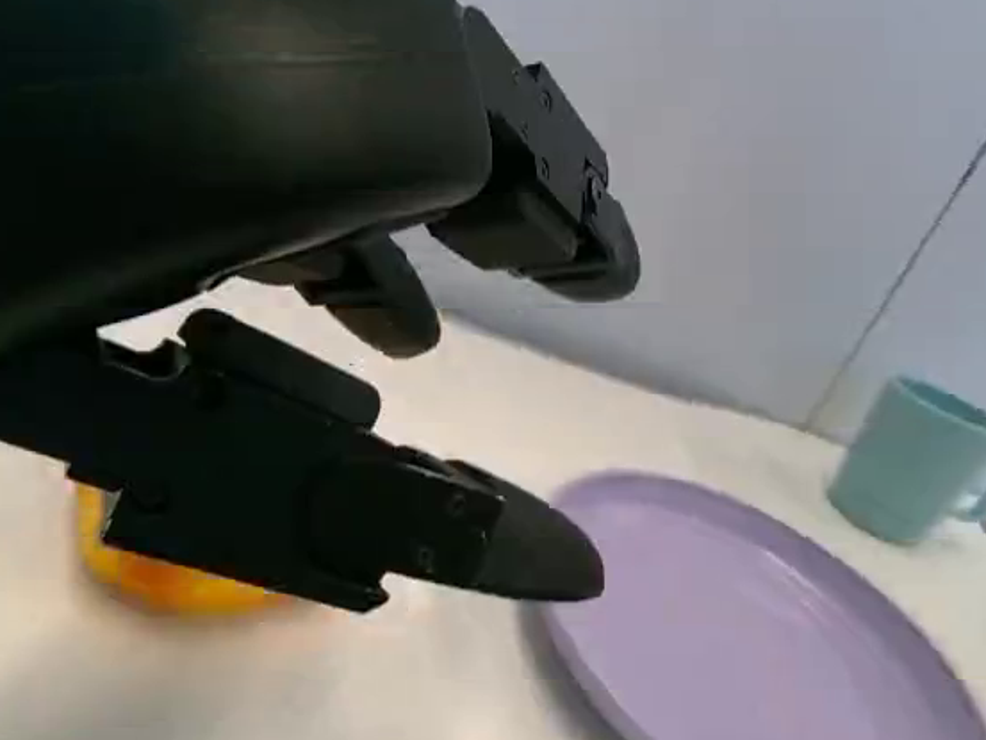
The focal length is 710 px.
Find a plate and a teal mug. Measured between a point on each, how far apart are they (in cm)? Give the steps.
Plate: at (760, 653), depth ≈ 29.9 cm
Teal mug: at (920, 459), depth ≈ 42.0 cm
Gap in the image plane ≈ 15.7 cm
Depth gap = 42.0 - 29.9 = 12.1 cm
Straight-line distance = √(gap in the image plane² + depth gap²) = √(15.7² + 12.1²) = 19.8 cm
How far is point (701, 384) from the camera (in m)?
0.563
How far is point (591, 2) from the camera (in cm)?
45.1
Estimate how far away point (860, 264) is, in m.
0.510
